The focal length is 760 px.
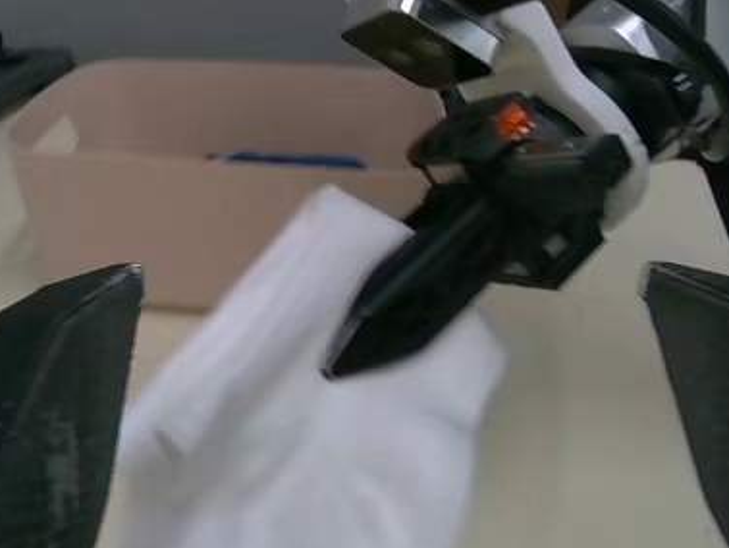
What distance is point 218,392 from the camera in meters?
0.21

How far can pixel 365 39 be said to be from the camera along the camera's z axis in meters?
0.22

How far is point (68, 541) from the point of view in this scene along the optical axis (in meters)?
0.07

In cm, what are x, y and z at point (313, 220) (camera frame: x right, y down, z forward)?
(-1.6, -1.7, 23.3)

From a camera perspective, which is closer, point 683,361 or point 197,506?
point 683,361

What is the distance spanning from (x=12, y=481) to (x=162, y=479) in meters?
0.15

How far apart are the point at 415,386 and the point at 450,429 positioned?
15 mm

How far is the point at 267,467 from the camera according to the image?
211 mm

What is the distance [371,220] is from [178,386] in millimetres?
76

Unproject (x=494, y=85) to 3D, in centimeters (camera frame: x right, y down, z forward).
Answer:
(4.0, -6.0, 23.9)

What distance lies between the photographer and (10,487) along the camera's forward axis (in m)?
0.06

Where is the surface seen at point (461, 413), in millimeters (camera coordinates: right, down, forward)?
(28, 40, 228)

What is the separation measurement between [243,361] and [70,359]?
0.465 feet

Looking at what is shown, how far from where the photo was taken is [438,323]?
0.746 ft

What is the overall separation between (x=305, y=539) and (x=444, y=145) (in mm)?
122

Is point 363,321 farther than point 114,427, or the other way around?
point 363,321

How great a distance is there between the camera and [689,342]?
93mm

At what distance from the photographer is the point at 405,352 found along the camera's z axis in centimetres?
22.3

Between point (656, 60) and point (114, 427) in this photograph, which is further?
point (656, 60)

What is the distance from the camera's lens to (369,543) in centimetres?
20.5

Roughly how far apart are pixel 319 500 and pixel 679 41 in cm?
16.7
